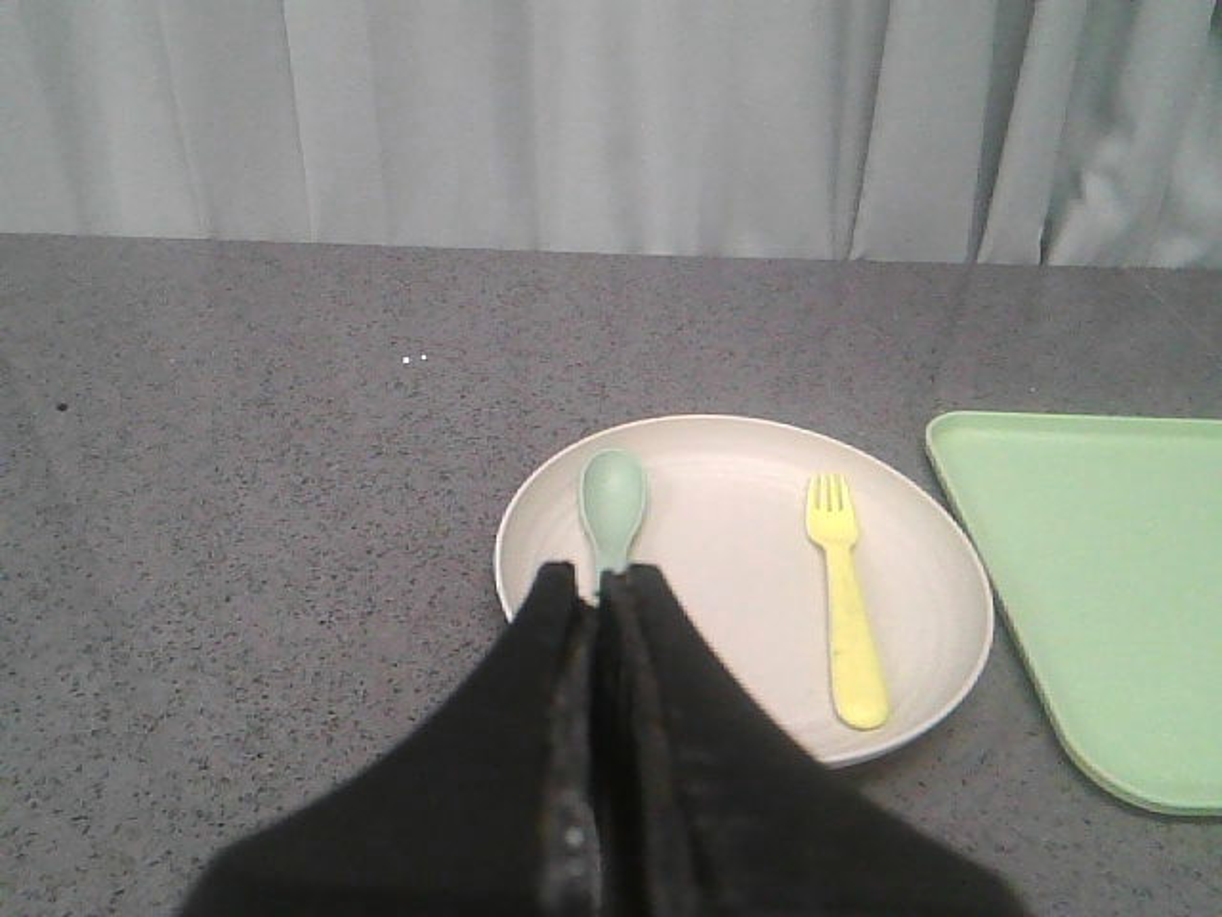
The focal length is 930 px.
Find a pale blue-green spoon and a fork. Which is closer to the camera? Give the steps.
Pale blue-green spoon: pixel (613, 495), depth ~ 48.0 cm
Fork: pixel (860, 688), depth ~ 39.3 cm
Compare the depths: 39.3 < 48.0
Closer: fork
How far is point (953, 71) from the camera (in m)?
0.69
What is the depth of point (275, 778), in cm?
36.3
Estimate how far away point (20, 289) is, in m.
0.68
